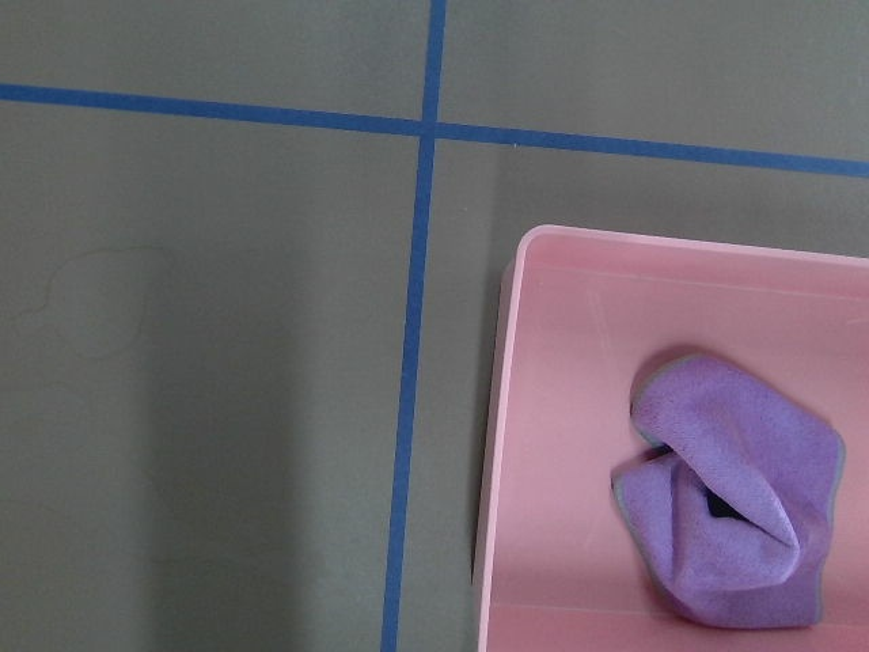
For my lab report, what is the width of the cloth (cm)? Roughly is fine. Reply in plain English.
It's about 15 centimeters across.
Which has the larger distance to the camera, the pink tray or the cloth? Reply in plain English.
The pink tray is more distant.
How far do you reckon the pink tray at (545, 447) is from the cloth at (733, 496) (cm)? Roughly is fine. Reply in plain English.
Estimated: 11 centimeters.
